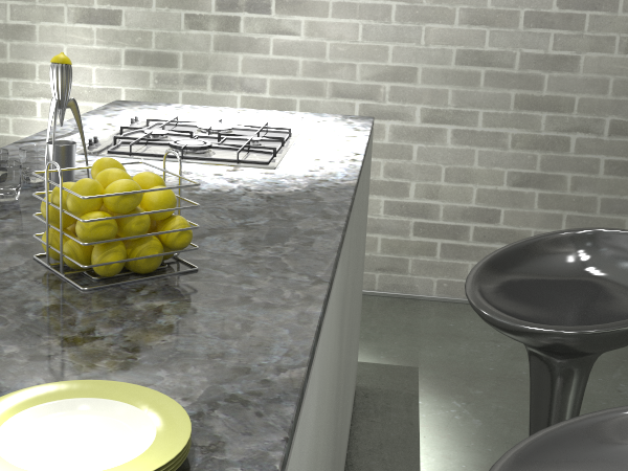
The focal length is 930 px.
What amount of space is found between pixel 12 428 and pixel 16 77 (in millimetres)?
3635

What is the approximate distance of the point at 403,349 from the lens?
3.74 m

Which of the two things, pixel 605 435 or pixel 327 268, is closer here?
pixel 605 435

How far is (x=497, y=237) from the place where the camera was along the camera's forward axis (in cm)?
422

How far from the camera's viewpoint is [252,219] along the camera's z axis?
1.77m

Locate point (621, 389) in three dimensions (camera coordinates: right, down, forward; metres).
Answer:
(1.13, 0.57, 3.49)

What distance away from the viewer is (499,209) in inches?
165

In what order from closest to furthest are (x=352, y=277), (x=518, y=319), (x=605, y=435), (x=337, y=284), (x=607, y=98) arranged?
(x=605, y=435) < (x=337, y=284) < (x=518, y=319) < (x=352, y=277) < (x=607, y=98)

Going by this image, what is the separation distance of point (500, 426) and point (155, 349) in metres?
2.21

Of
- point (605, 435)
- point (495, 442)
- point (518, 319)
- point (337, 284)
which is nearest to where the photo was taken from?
point (605, 435)

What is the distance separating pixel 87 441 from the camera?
0.89 metres

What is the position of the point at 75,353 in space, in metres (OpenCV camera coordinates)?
(-0.29, 0.14, 1.13)

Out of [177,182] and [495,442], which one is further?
[495,442]

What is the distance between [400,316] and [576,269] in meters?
2.05

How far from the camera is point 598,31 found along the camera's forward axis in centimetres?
393

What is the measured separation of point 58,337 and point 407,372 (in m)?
2.48

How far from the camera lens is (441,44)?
4.01 m

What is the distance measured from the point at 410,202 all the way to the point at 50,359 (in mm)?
3213

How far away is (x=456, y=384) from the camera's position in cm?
345

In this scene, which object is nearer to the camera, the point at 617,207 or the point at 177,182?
the point at 177,182

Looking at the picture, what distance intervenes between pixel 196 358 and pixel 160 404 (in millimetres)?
185

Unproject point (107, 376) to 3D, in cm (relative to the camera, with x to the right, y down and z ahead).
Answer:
(-24, 16, 107)

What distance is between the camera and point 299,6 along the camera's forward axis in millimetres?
4028
